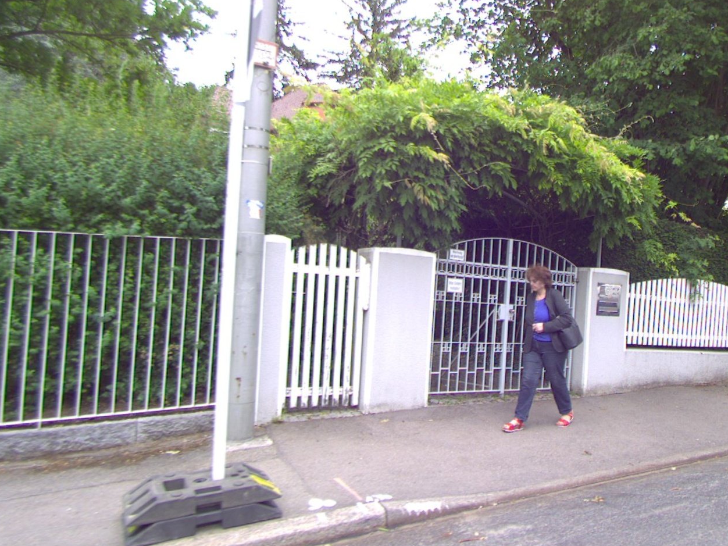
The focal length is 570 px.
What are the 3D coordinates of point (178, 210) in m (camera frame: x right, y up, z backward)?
(-1.58, 0.52, -5.23)

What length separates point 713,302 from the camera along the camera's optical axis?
313 inches

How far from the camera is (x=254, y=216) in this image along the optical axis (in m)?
4.83

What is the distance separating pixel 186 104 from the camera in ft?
17.4

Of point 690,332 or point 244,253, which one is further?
point 690,332

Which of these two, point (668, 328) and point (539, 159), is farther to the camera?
point (668, 328)

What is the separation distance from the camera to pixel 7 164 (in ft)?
15.6

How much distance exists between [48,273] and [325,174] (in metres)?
2.94

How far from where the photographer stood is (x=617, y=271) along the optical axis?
7023mm

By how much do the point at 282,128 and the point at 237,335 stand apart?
2.75 meters

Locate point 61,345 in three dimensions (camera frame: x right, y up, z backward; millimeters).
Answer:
(-2590, -600, -5369)

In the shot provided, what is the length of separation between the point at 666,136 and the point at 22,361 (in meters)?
8.46

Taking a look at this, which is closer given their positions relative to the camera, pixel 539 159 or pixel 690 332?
pixel 539 159

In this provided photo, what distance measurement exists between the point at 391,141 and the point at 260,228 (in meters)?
1.44

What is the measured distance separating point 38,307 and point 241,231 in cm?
171

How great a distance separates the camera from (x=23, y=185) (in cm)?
479

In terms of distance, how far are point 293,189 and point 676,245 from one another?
5.59m

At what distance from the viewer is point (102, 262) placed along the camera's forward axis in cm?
516

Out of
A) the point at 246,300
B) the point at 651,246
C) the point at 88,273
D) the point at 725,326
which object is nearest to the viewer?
the point at 246,300

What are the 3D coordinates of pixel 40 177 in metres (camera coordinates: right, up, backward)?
(-2.49, 0.72, -4.86)

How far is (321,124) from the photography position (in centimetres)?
663

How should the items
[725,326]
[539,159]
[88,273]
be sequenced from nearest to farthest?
[88,273], [539,159], [725,326]

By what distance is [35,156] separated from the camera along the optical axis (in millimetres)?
4820
